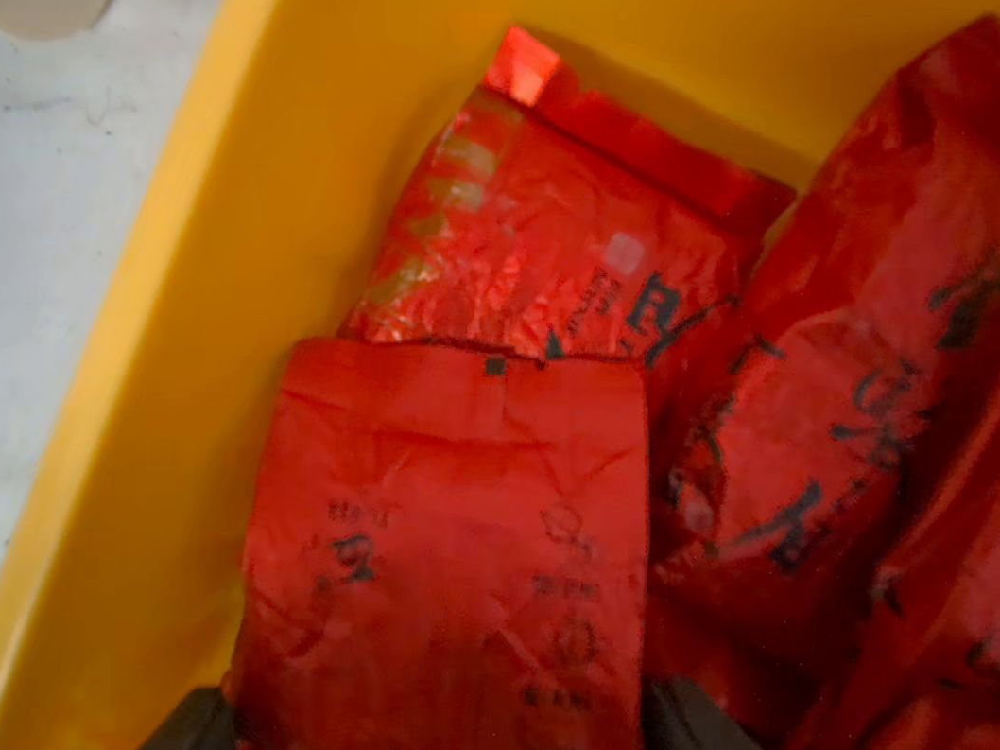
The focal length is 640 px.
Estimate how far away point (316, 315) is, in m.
0.102
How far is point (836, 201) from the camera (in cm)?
8.9
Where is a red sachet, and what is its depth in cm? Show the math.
Pixel: (439, 657)
Edge pixels: (240, 636), (640, 648)
Span in the image = sqrt((640 - 240)^2 + (648 - 636)^2) = 400 px
True span ≈ 5.3 cm
Depth = focal length * true span / span in the image = 640 * 5.3 / 400 = 8.5 cm
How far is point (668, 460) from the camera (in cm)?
9.4
